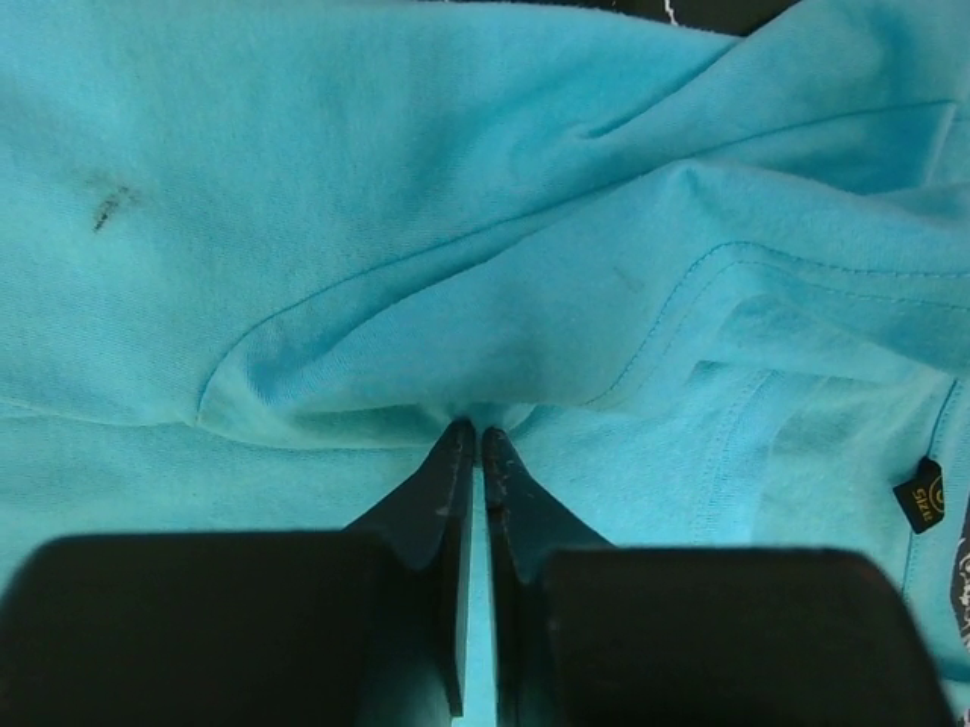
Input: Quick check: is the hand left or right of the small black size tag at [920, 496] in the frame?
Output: Left.
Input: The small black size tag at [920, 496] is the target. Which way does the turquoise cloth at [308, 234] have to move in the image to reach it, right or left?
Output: Right.
